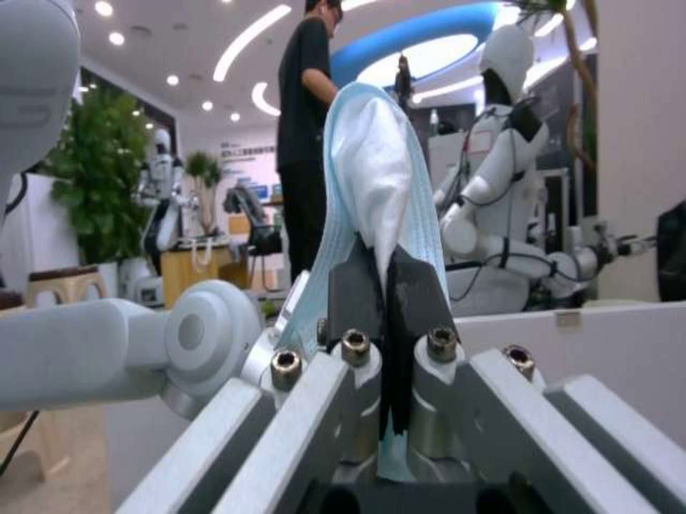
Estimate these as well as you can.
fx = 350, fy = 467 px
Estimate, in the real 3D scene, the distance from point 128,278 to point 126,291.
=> around 0.10 metres
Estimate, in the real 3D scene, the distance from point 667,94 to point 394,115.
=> around 1.80 metres
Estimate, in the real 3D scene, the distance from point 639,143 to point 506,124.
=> around 0.89 metres
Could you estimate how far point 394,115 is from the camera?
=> around 0.15 metres
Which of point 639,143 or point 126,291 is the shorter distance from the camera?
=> point 639,143
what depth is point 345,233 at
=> around 0.14 metres
